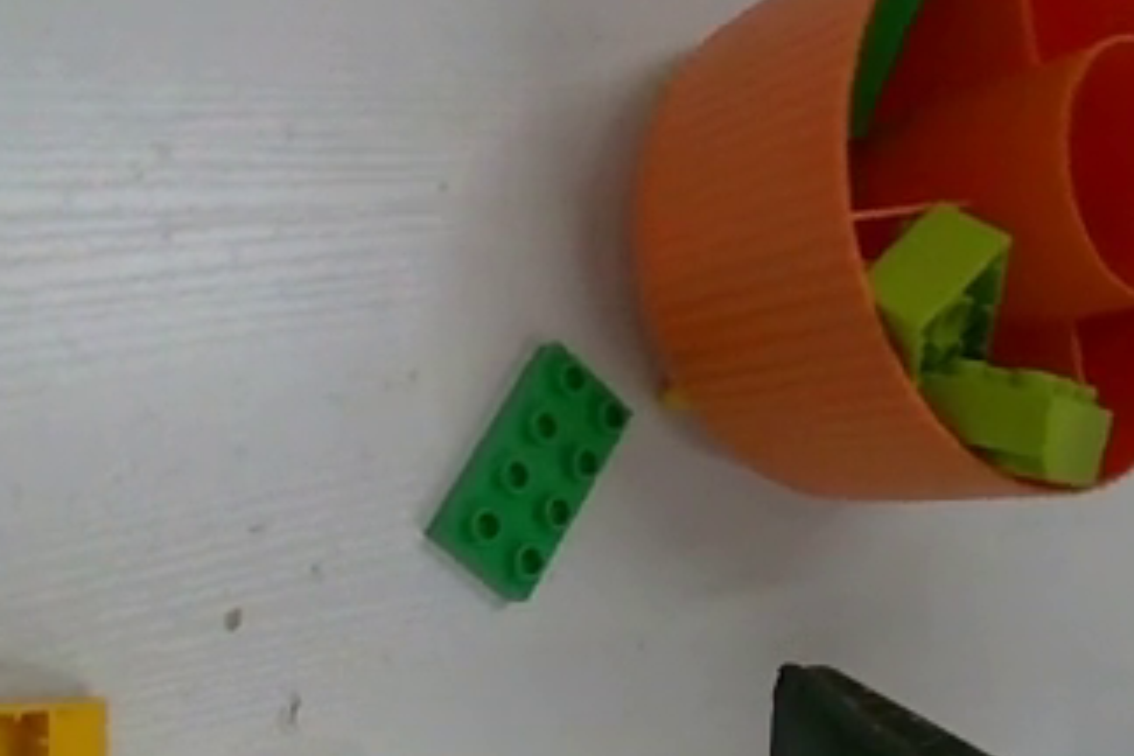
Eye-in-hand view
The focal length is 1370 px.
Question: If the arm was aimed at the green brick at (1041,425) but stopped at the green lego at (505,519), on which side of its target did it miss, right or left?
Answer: left

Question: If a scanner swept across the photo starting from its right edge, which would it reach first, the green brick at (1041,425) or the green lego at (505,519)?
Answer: the green brick

